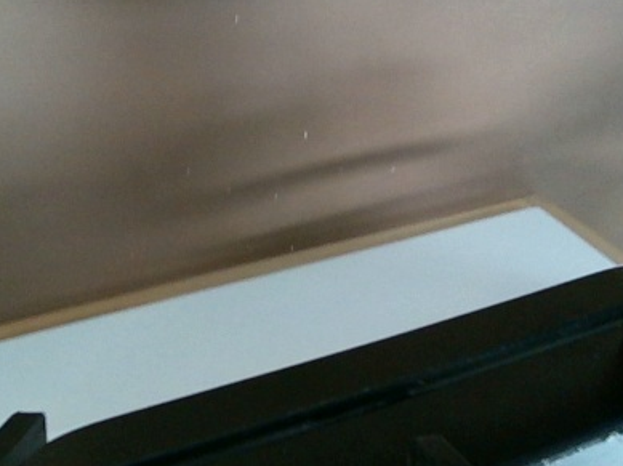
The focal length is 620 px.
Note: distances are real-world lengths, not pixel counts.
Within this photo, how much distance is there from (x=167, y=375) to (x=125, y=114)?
0.348 feet

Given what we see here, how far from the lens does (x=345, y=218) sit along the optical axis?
1.023 ft

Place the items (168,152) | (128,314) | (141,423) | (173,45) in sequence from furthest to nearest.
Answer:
(128,314) → (168,152) → (173,45) → (141,423)

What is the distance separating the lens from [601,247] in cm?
32.4

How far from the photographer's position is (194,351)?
0.263m

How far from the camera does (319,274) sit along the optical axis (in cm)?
30.2

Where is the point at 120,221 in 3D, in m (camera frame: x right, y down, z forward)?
(-0.082, -0.005, 0.264)

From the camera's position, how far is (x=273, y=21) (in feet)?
0.786

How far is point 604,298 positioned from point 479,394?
4.0 centimetres

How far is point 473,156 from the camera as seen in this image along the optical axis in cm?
32.2

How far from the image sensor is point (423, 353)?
0.149m

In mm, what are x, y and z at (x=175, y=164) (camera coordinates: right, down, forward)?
(-58, -29, 259)

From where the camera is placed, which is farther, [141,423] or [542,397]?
[542,397]

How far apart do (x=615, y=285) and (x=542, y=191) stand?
0.660ft

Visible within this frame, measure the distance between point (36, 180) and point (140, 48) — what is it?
6.7 cm

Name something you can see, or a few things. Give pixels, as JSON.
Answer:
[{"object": "thin black wire handle", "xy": [365, 401]}]

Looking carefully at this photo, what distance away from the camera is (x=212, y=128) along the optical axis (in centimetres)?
25.6

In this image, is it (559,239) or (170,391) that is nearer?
(170,391)
